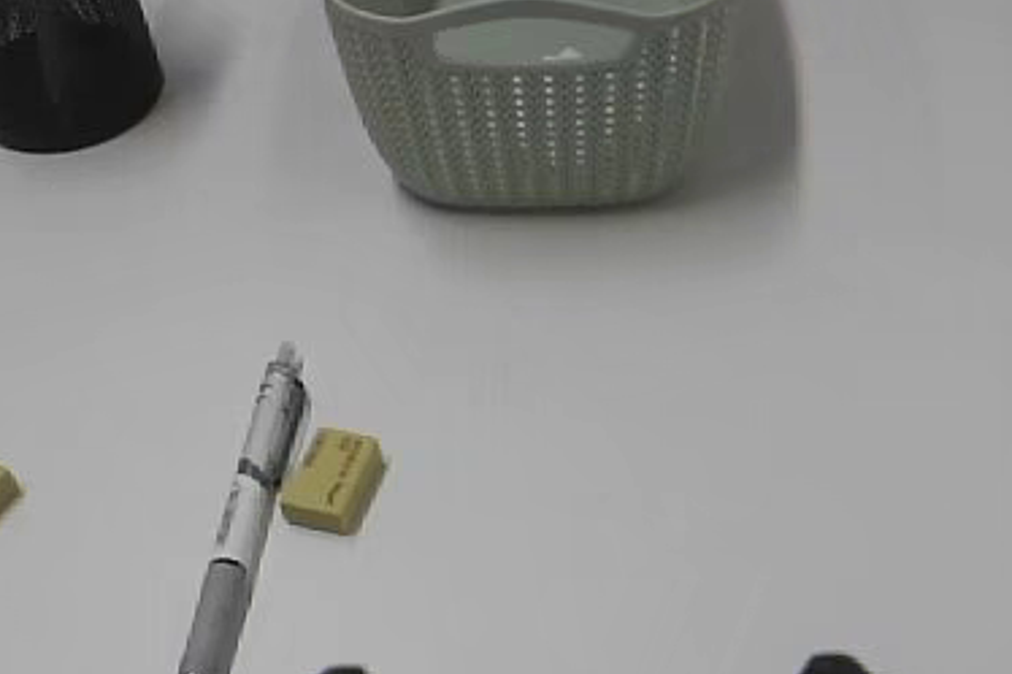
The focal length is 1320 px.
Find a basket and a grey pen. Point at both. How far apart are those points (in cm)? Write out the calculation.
Basket: at (529, 115), depth ≈ 45.1 cm
Grey pen: at (282, 401), depth ≈ 43.1 cm
Offset across the image ≈ 12.6 cm
Depth offset = 45.1 − 43.1 = 2.0 cm
Straight-line distance = √(offset across the image² + depth offset²) = √(12.6² + 2.0²) = 12.8 cm
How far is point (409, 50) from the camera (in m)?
0.43
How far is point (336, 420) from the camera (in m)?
0.44
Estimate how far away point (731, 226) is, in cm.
49.2
